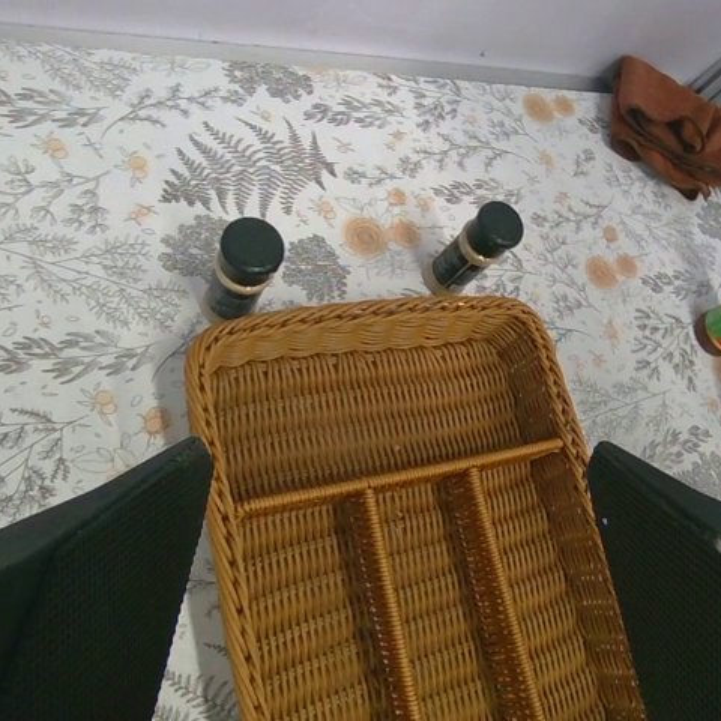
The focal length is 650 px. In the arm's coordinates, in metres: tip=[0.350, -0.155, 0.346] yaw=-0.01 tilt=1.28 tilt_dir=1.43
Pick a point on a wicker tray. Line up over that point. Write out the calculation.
Wicker tray: at (418, 597)
Going straight down, the gripper lands at: (201, 559)
Gap right in the picture ≈ 0.159 m
Gap up in the picture ≈ -0.020 m
Picture right, in the arm's axes = (cos(yaw), sin(yaw)) = (cos(-0.01), sin(-0.01)) = (1.000, -0.010)
Picture up, in the arm's axes = (-sin(yaw), cos(yaw)) = (0.010, 1.000)
Move = gap right × picture right + gap up × picture up = 0.159 × (1.000, -0.010) + (-0.020) × (0.010, 1.000) = (0.159, -0.022) m
New position = tip + move = (0.350, -0.155) + (0.159, -0.022) = (0.509, -0.177) m
Distance to move = √(0.159² + (-0.022)²) = 0.161 m
Lined up to begin with (within 0.02 m)? 0.161 ≥ 0.02, so no
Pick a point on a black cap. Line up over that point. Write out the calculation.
Black cap: at (497, 229)
Going straight down, the gripper lands at: (201, 559)
Gap right in the picture ≈ 0.178 m
Gap up in the picture ≈ 0.245 m
Picture right, in the arm's axes = (cos(yaw), sin(yaw)) = (cos(-0.01), sin(-0.01)) = (1.000, -0.010)
Picture up, in the arm's axes = (-sin(yaw), cos(yaw)) = (0.010, 1.000)
Move = gap right × picture right + gap up × picture up = 0.178 × (1.000, -0.010) + 0.245 × (0.010, 1.000) = (0.180, 0.243) m
New position = tip + move = (0.350, -0.155) + (0.180, 0.243) = (0.530, 0.088) m
Distance to move = √(0.180² + 0.243²) = 0.302 m
Lined up to begin with (within 0.02 m)? 0.302 ≥ 0.02, so no
